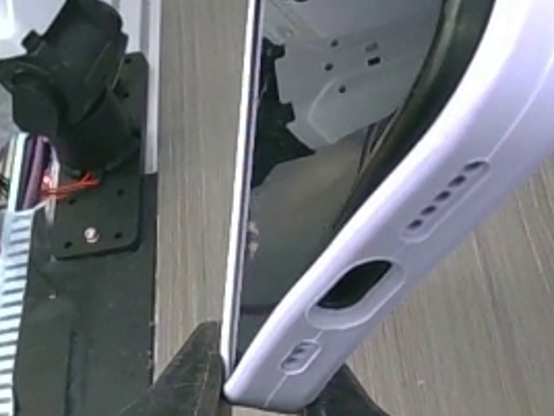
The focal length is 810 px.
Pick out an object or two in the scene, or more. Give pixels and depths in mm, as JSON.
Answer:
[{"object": "case", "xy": [524, 27], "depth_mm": 65}]

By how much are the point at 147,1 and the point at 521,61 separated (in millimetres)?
727

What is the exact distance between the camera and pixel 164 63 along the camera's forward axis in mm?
706

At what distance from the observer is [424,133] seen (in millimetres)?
72

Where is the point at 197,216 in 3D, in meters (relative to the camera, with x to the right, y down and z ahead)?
(-0.059, 0.007, 0.604)

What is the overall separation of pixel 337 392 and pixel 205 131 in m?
0.550

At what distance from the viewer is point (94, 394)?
536 mm

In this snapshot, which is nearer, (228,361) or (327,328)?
(327,328)

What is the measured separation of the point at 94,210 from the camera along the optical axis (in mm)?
619

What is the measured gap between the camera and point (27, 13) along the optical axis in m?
0.512

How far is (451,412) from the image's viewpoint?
1.563 feet

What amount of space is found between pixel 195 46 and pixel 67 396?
0.322m

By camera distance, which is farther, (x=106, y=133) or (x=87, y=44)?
(x=106, y=133)

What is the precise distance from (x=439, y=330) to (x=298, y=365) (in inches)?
16.56

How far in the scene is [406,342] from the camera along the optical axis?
50.8 cm

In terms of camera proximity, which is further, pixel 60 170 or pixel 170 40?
pixel 170 40

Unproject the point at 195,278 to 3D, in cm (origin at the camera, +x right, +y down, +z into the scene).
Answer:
(-5.8, 5.0, 57.3)

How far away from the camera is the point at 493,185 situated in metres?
0.074
